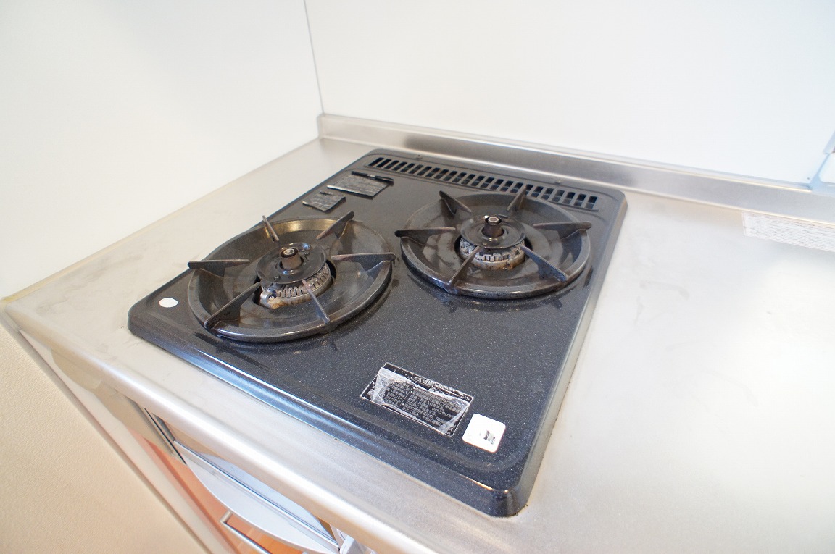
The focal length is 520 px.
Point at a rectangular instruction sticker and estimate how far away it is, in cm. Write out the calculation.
Location: (417, 398)
Edge pixels: (371, 382), (462, 415)
Size in pixels = sqrt((462 - 371)**2 + (415 - 382)**2) = 97 px
Physical size ~ 8.2 cm
Distance = focal length * physical size / size in pixels = 520 * 8.2 / 97 = 44.0 cm
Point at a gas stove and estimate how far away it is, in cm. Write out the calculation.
Location: (406, 313)
Edge pixels: (128, 320), (589, 313)
Size in pixels = sqrt((589 - 128)**2 + (320 - 313)**2) = 461 px
Physical size ~ 45.7 cm
Distance = focal length * physical size / size in pixels = 520 * 45.7 / 461 = 51.5 cm
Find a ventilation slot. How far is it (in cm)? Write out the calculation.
Location: (487, 182)
Edge pixels: (368, 164), (595, 202)
Size in pixels = sqrt((595 - 368)**2 + (202 - 164)**2) = 230 px
Physical size ~ 32.6 cm
Distance = focal length * physical size / size in pixels = 520 * 32.6 / 230 = 73.7 cm
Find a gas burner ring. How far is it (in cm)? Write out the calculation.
Location: (296, 290)
Edge pixels: (259, 303), (333, 276)
Size in pixels = sqrt((333 - 259)**2 + (303 - 276)**2) = 79 px
Physical size ~ 7.9 cm
Distance = focal length * physical size / size in pixels = 520 * 7.9 / 79 = 52.0 cm
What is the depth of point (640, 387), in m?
0.454
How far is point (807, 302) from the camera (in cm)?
53.1
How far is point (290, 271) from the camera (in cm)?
52.8
